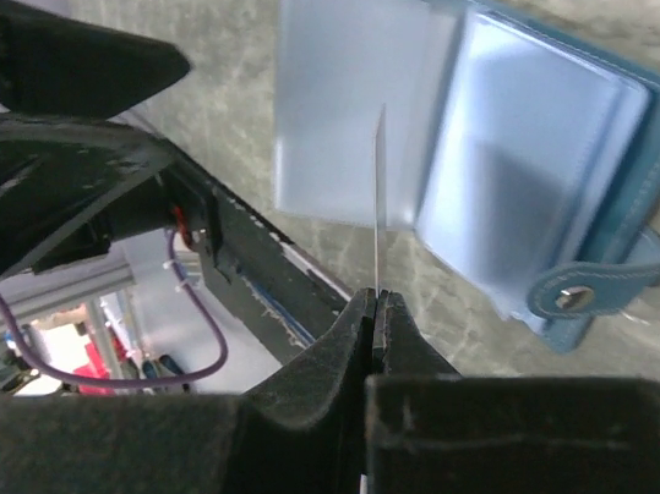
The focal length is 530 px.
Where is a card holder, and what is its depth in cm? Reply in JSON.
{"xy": [543, 131], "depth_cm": 16.4}
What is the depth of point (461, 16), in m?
0.179
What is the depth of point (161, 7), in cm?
39.4
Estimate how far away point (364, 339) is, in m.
0.102
